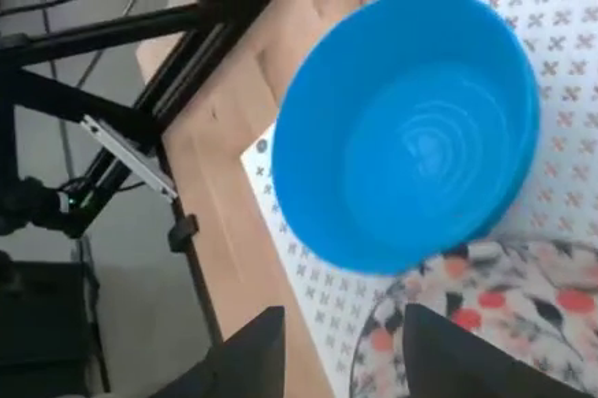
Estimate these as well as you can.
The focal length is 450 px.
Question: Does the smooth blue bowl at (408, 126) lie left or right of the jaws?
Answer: I'd say right.

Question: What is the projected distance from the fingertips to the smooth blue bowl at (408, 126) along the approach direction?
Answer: Estimated 5.3 in.

